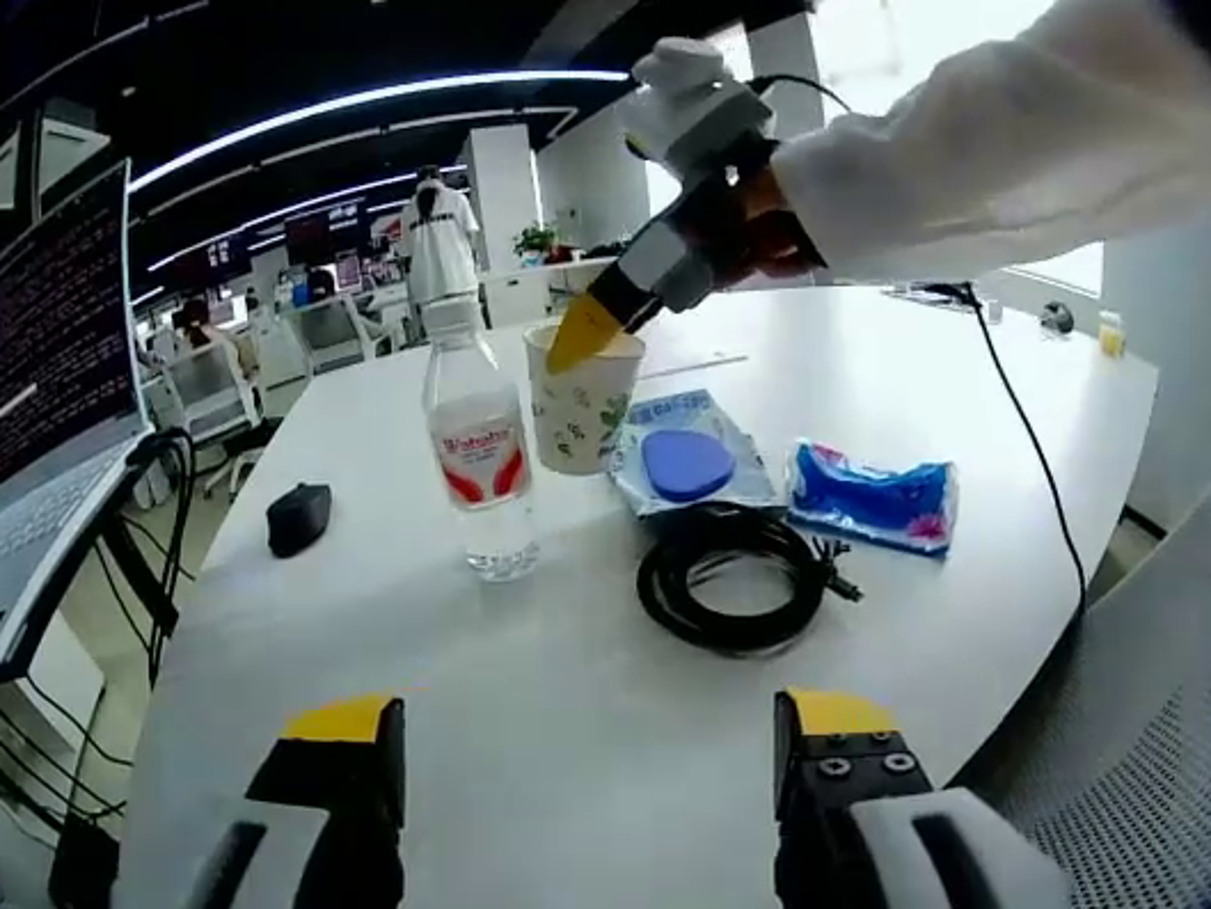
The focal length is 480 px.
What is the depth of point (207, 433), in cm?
207.4
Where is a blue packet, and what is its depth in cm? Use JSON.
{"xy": [905, 511], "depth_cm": 30.5}
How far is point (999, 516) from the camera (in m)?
0.290
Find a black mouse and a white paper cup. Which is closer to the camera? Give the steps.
Black mouse: pixel (298, 514), depth ~ 36.5 cm
White paper cup: pixel (580, 408), depth ~ 26.2 cm
Compare the depths: 26.2 < 36.5
Closer to the camera: white paper cup
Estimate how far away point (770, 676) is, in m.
0.219
